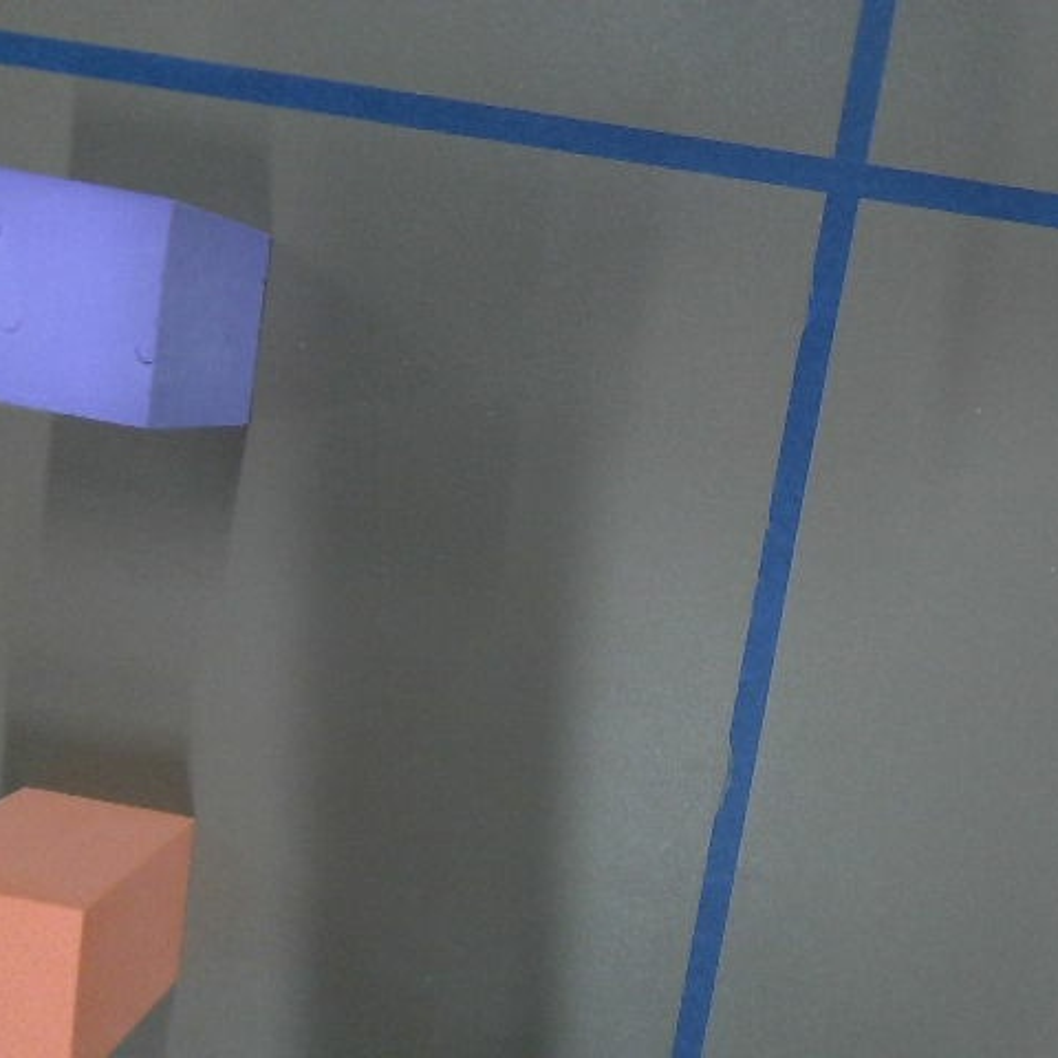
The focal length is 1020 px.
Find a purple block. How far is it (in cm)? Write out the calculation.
Pixel: (106, 303)
Edges: (82, 415), (121, 191)
Span in pixels = sqrt((121 - 82)**2 + (415 - 191)**2) = 227 px
Real span ~ 5.9 cm
Depth = focal length * real span / span in pixels = 1020 * 5.9 / 227 = 26.5 cm
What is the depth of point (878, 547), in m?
0.324
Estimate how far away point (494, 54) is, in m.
0.310
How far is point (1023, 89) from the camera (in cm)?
30.4
